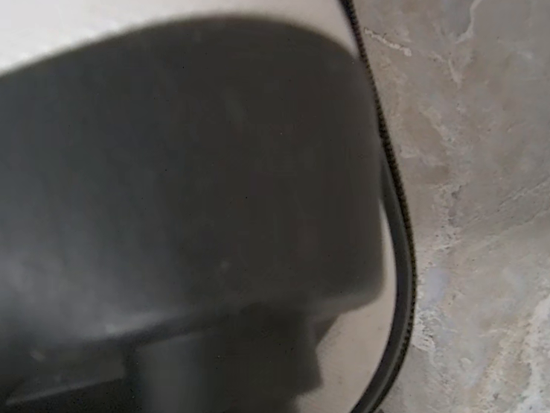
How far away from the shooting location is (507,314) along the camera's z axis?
235mm

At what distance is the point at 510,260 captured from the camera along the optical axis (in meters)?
0.240

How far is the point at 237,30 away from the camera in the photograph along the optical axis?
0.182 ft

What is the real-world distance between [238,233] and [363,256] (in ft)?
0.055

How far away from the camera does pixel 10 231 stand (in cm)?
5.0

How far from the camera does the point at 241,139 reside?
0.054m

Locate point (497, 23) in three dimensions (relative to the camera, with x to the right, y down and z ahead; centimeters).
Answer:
(10.6, -8.2, 26.4)

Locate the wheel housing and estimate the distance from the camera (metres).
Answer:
(77, 245), 0.050 metres

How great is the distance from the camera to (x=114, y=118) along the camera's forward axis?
0.051 meters

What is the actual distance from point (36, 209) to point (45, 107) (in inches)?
0.40

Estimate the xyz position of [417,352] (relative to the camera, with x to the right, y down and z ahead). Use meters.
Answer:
(0.065, 0.065, 0.239)

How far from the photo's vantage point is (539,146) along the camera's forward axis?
24.8cm

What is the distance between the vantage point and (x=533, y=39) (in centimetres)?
25.9
